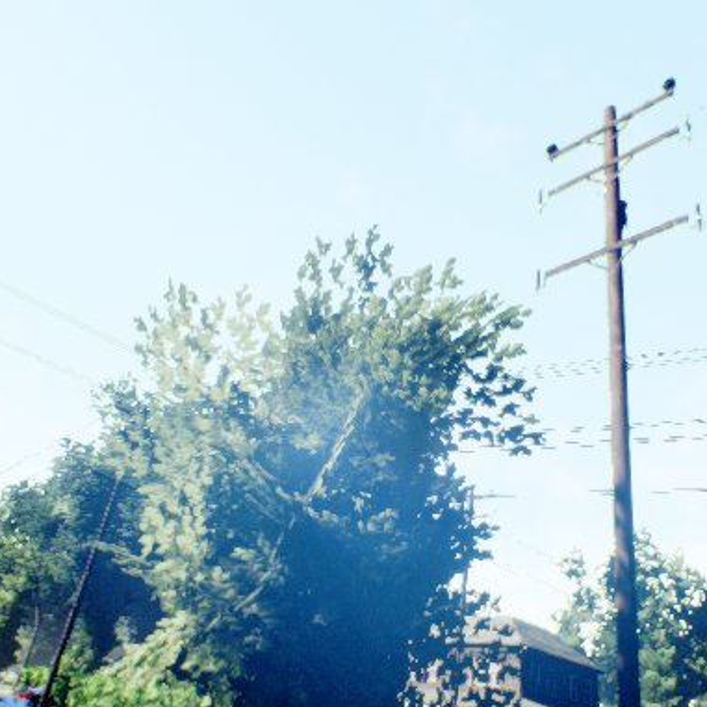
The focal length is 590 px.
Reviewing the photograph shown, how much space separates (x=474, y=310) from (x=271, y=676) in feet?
11.6

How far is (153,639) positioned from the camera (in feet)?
13.2

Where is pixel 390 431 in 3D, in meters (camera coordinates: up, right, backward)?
(-0.73, 0.34, -5.24)

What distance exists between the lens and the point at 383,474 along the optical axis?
197 inches

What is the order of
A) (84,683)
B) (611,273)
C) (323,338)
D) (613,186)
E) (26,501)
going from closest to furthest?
(323,338)
(611,273)
(613,186)
(84,683)
(26,501)

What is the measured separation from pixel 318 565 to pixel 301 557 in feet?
0.44

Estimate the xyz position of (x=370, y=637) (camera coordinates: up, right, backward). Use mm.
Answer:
(-2401, 144, -4677)

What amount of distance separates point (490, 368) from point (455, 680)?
286 centimetres

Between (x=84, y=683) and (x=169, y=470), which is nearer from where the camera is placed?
(x=169, y=470)

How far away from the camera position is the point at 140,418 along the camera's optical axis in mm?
5042

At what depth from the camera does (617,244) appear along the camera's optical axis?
8481mm

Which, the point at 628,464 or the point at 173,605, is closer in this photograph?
the point at 173,605

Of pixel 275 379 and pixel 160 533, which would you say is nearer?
pixel 160 533

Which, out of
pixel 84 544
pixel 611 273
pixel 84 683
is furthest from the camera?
pixel 84 544

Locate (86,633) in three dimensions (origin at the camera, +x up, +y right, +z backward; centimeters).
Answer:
(-3421, -3215, -6968)

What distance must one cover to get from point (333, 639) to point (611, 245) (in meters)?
6.94

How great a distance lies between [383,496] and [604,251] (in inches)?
228

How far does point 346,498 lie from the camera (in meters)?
4.44

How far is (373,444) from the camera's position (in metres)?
4.66

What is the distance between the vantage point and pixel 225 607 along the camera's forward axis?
3.59 metres

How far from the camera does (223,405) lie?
472 cm

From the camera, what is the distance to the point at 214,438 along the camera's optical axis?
4.85 metres

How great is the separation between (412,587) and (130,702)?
142 ft
